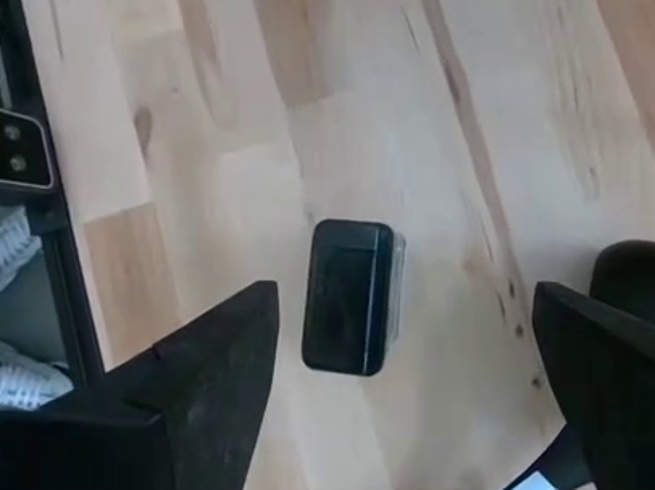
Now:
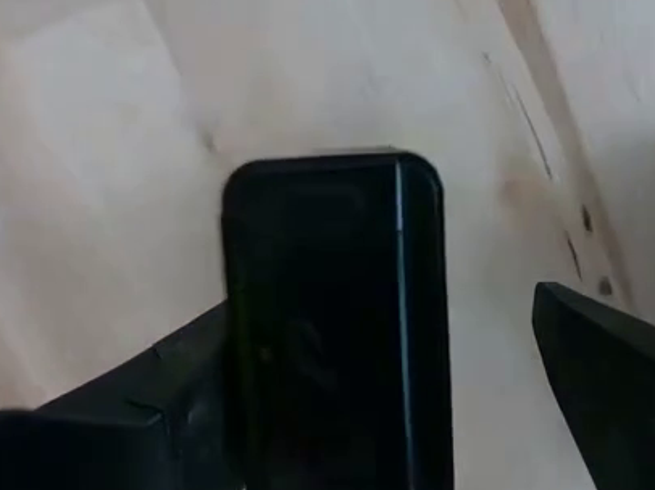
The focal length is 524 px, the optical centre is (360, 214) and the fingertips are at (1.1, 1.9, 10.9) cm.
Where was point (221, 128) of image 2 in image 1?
[318, 211]
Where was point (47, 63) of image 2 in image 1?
[237, 166]
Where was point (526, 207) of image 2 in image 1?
[477, 276]
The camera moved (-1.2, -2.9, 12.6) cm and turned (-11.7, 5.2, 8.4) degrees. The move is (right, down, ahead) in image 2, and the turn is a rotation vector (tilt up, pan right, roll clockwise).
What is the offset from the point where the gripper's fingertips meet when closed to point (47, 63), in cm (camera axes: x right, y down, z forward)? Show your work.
In image 1: (237, 166)
Lens distortion: small
Without the rotation = (237, 166) rotated by (11.7, -5.2, -8.4) degrees = (166, 76)
Disparity in x = 166 - 47 = 119 px
Pixels from centre = 166 - 360 = -194 px
Depth = (focal length * move right - pixels from centre * move ahead) / disparity = (524 * (-1.2) - (-194) * 12.6) / 119 = (-628.8 - (-2444.4)) / 119 = 1815.6 / 119 = 15.3 cm
Right of the camera = (x - centre x) * depth / focal length = (47 - 360) * 15.3 / 524 = -9.1 cm
Down from the camera = (y - centre y) * depth / focal length = (63 - 214) * 15.3 / 524 = -4.4 cm
From the fingertips = (right, down, depth) - fingertips = (-9.1, -4.4, 15.3) - (1.1, 1.9, 10.9) = (-10.2, -6.3, 4.4) cm
Would the fingertips close on that exact spot? no
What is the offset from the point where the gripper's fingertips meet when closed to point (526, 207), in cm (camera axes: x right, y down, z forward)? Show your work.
In image 1: (477, 276)
Lens distortion: small
Without the rotation = (477, 276) rotated by (11.7, -5.2, -8.4) degrees = (428, 155)
Disparity in x = 428 - 526 = -98 px
Pixels from centre = 428 - 360 = 68 px
Depth = (focal length * move right - pixels from centre * move ahead) / disparity = (524 * (-1.2) - 68 * 12.6) / (-98) = (-628.8 - 856.8) / (-98) = -1485.6 / (-98) = 15.2 cm
Right of the camera = (x - centre x) * depth / focal length = (526 - 360) * 15.2 / 524 = 4.8 cm
Down from the camera = (y - centre y) * depth / focal length = (207 - 214) * 15.2 / 524 = -0.2 cm
From the fingertips = (right, down, depth) - fingertips = (4.8, -0.2, 15.2) - (1.1, 1.9, 10.9) = (3.7, -2.1, 4.3) cm
Would the fingertips close on that exact spot? no
